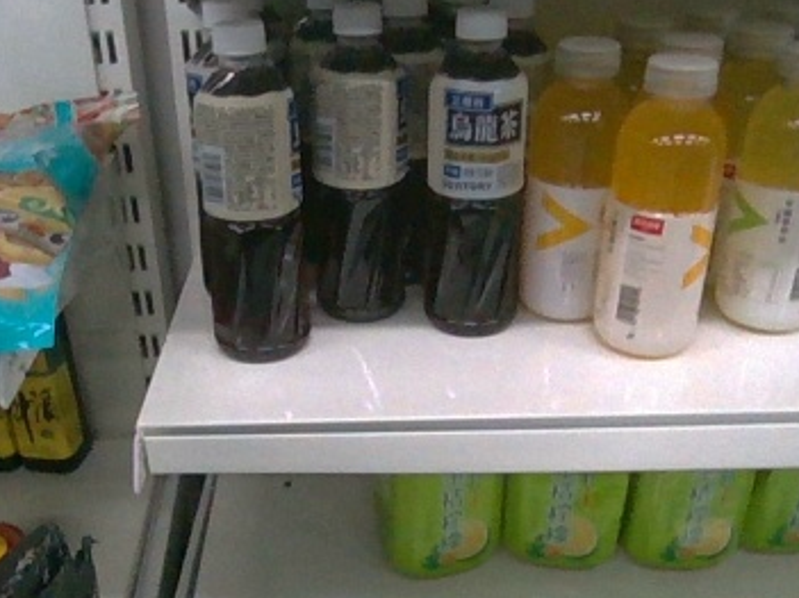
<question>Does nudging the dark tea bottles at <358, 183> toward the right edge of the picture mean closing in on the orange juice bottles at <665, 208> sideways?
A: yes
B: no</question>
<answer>A</answer>
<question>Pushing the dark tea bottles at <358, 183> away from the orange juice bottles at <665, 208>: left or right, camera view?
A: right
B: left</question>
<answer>B</answer>
